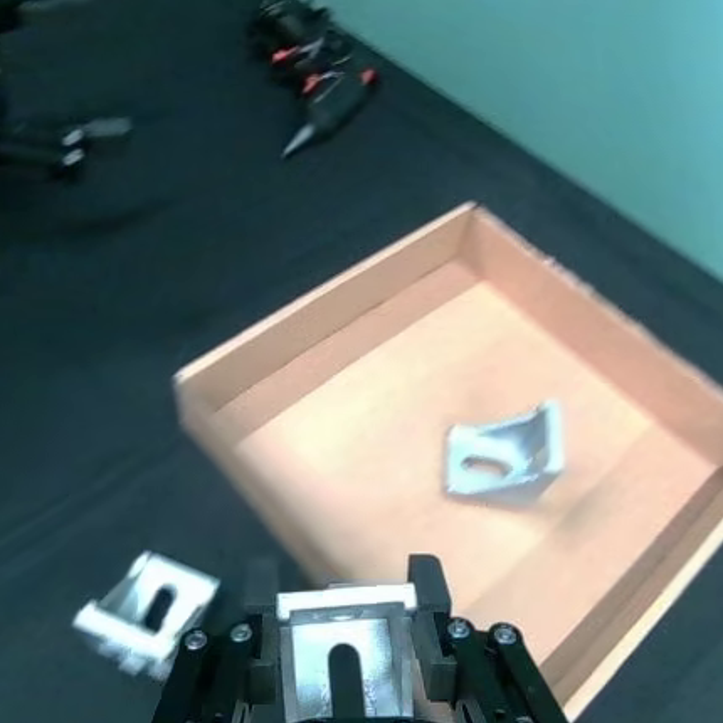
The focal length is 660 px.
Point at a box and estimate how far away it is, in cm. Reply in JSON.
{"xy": [327, 407], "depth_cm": 33.5}
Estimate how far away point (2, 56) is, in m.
0.493
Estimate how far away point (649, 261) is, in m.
0.420
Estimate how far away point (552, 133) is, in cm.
77.1
